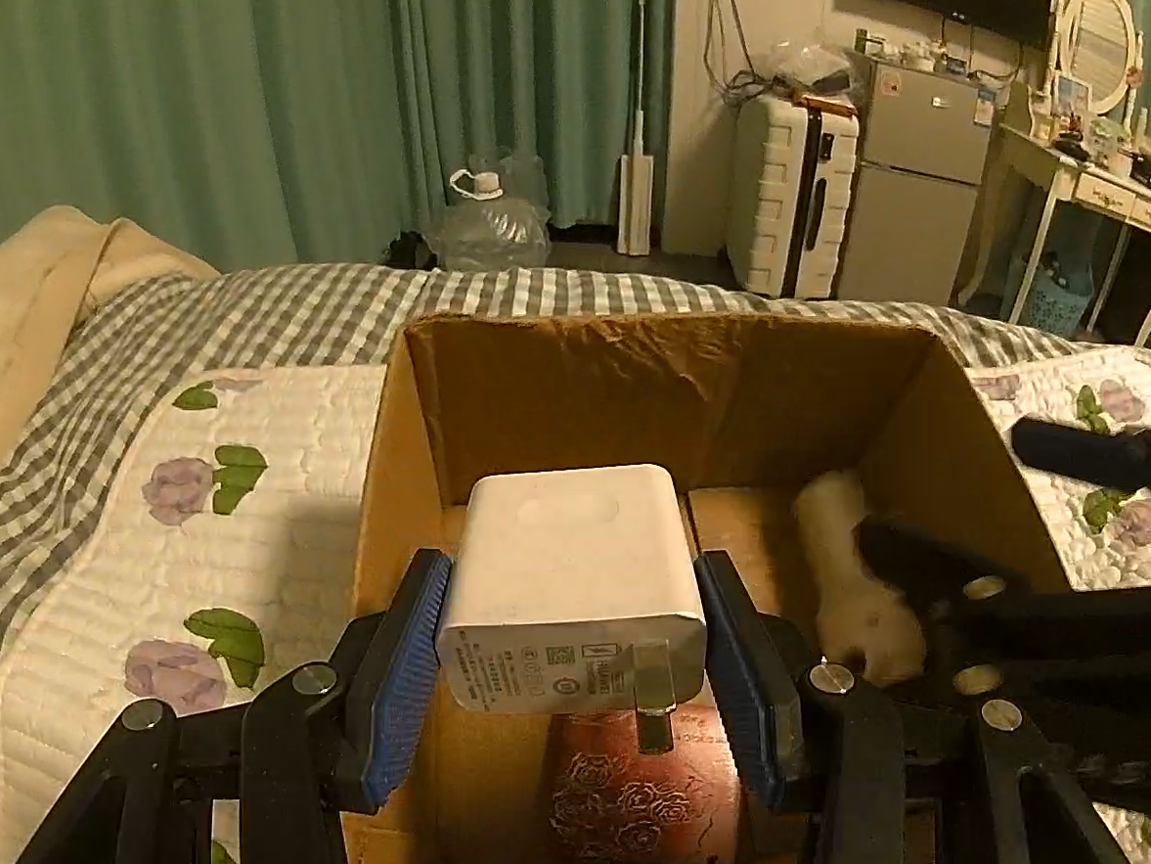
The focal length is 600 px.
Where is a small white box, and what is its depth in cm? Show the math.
Pixel: (573, 569)
Edge pixels: (446, 600), (695, 581)
Span in the image = sqrt((695 - 446)**2 + (600 - 581)**2) = 250 px
Physical span ~ 4.5 cm
Depth = focal length * physical span / span in the image = 600 * 4.5 / 250 = 10.8 cm
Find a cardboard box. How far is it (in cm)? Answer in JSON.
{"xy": [741, 406], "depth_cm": 24.5}
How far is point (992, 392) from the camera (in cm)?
34.4
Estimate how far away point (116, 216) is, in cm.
82.2
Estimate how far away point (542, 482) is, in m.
0.133
